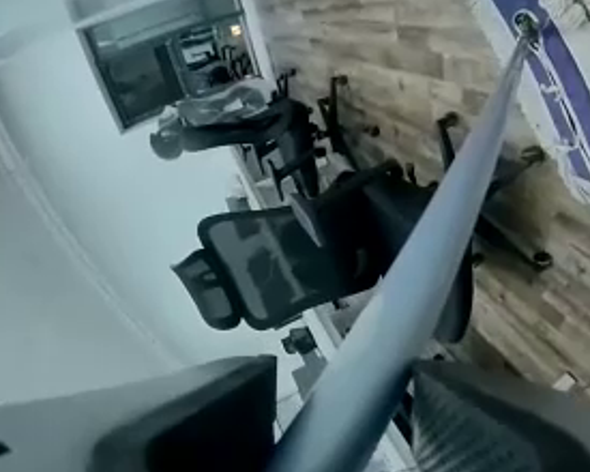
pixel x=69, y=97 camera range (m): 3.20
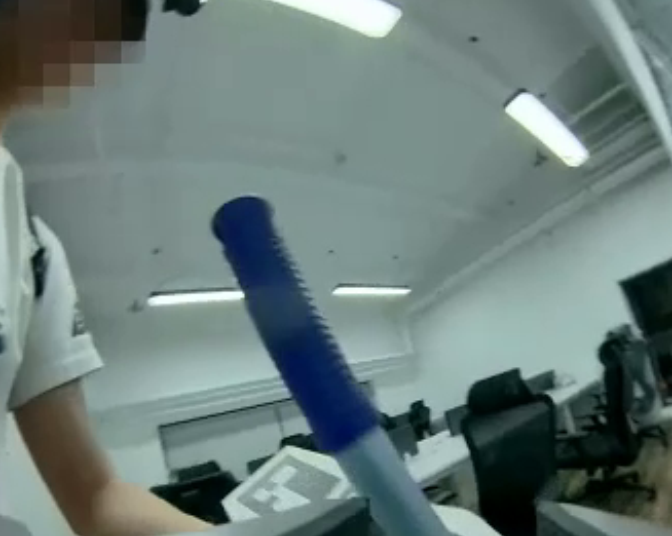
pixel x=409, y=263 camera range (m): 5.40
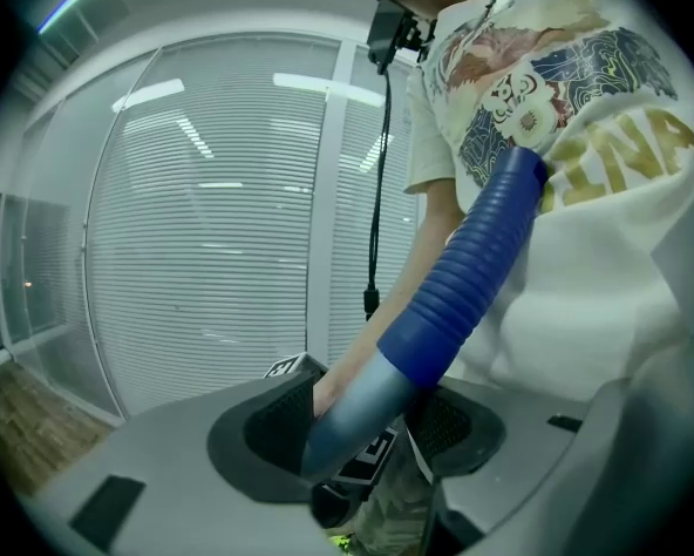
pixel x=286, y=157 camera range (m): 0.67
